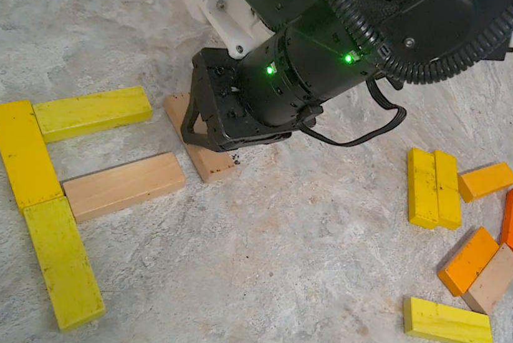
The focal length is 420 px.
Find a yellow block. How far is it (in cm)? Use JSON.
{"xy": [70, 282], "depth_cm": 28.5}
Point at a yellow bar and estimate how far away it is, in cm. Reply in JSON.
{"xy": [79, 115], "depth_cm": 34.2}
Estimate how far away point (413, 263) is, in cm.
41.4
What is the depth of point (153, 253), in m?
0.321
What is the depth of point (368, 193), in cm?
43.5
